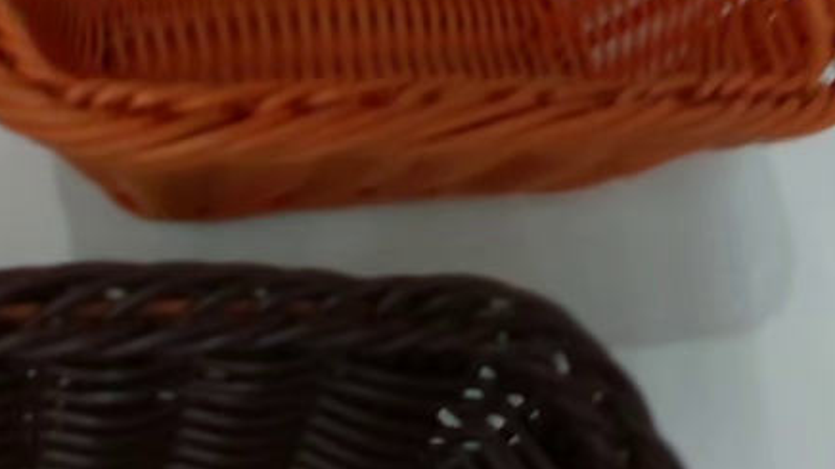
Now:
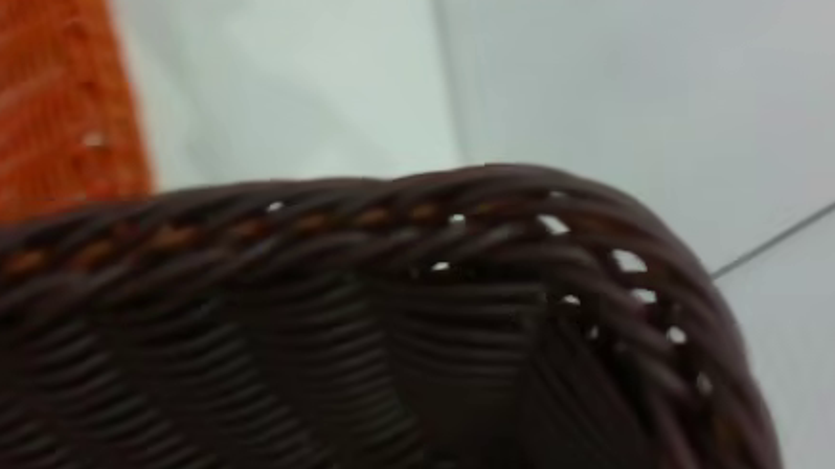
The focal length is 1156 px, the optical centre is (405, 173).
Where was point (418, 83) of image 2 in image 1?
out of view
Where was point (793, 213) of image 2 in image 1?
out of view
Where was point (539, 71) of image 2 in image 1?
out of view
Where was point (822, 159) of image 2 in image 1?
out of view
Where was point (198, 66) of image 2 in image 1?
out of view
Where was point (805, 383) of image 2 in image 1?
out of view
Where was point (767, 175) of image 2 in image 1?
out of view
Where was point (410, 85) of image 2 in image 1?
out of view
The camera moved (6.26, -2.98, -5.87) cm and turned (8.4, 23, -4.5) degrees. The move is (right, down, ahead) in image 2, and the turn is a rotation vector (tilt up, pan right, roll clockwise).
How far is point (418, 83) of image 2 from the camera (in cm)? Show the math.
Same point in image 1: out of view, so can't triangulate
Depth ~ 63.7 cm
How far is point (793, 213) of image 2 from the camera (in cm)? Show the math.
Same point in image 1: out of view, so can't triangulate
Depth ~ 47.0 cm
